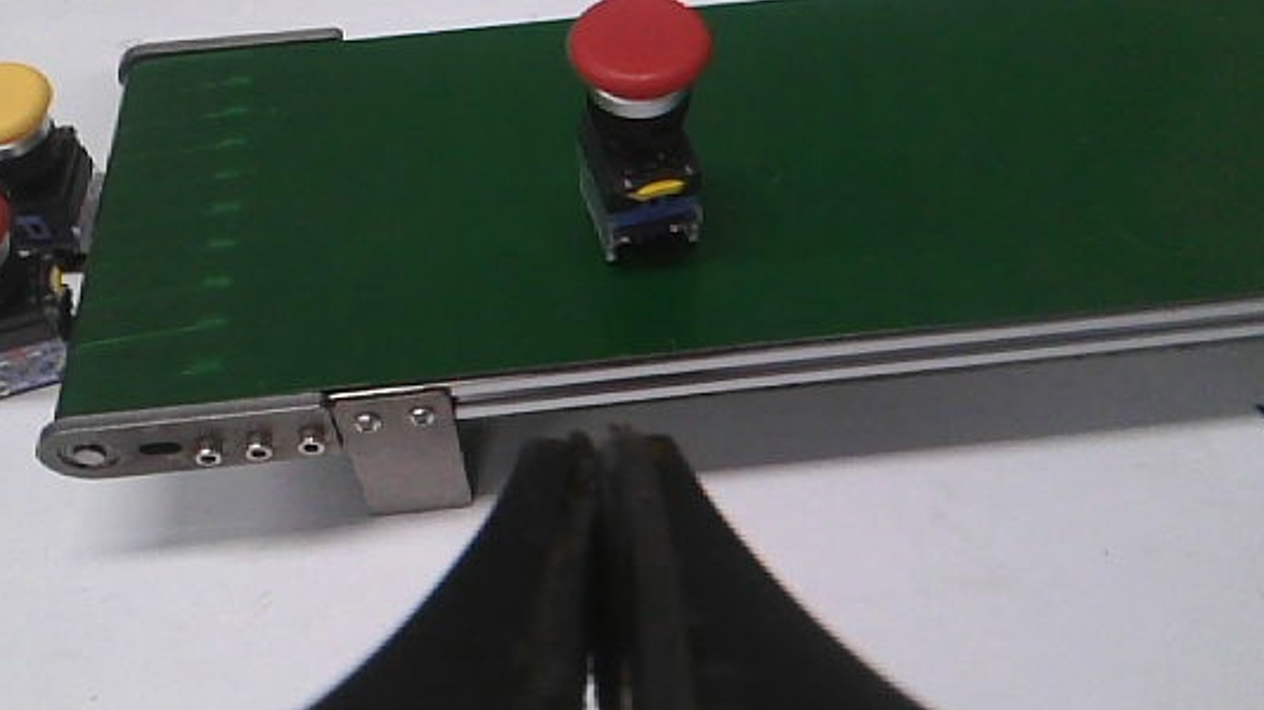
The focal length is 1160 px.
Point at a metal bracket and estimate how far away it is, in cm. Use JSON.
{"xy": [410, 450], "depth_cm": 35.0}
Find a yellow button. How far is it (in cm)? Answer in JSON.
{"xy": [3, 131], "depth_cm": 38.9}
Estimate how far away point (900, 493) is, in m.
0.382
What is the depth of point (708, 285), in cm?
34.8
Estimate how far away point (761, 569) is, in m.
0.089
